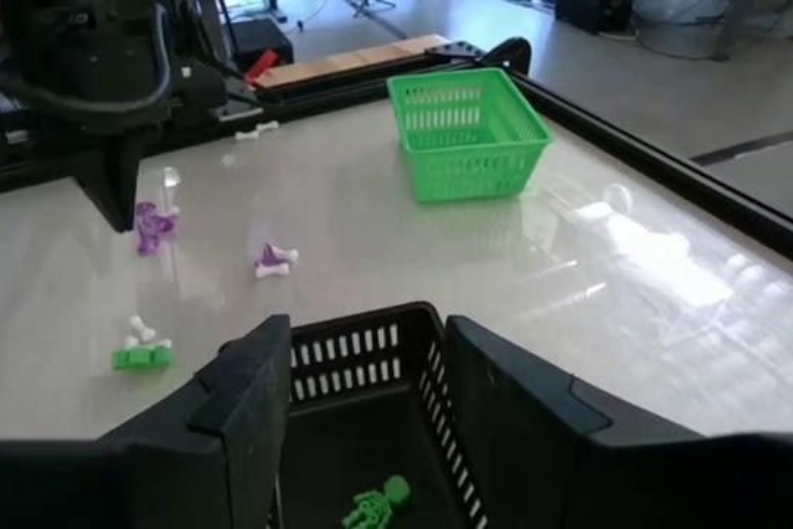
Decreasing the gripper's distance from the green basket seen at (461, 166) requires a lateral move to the right.
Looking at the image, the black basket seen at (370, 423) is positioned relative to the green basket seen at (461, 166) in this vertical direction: down.
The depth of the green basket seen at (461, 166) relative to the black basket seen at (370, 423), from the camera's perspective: farther.
